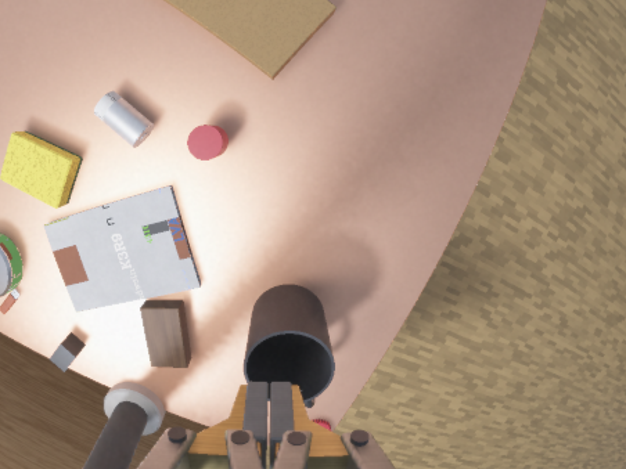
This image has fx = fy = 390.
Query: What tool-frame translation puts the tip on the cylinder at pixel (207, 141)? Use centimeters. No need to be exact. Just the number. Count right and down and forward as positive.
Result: [-6, -7, 28]
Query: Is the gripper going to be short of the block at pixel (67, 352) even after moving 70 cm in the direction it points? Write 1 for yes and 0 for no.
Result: 0
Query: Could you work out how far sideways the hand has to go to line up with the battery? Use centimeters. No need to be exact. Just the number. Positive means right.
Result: -15
